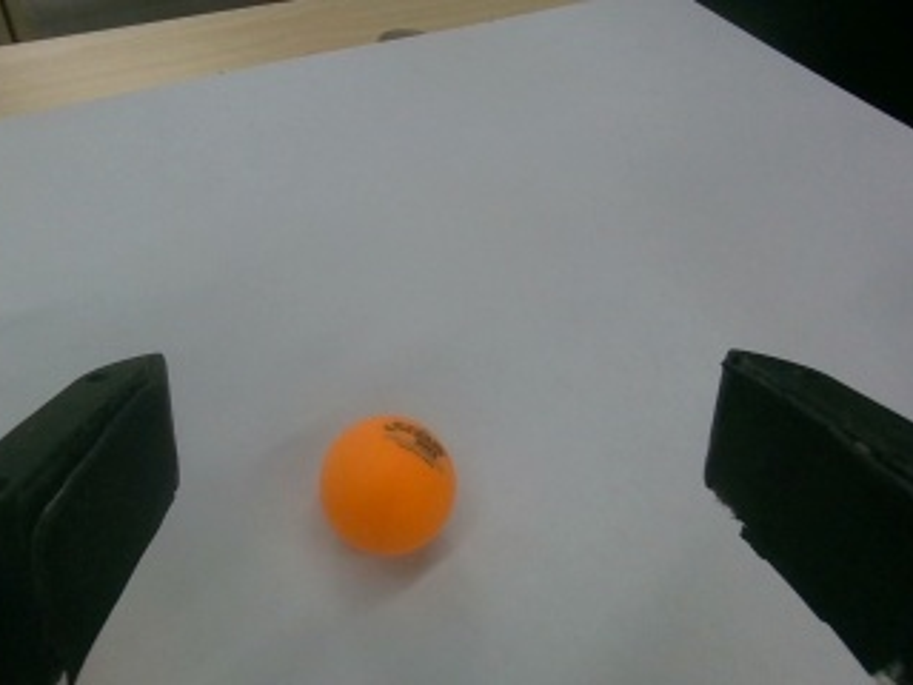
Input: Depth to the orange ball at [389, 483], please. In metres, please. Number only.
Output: 0.167
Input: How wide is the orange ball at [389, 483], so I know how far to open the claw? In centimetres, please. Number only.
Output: 3.8
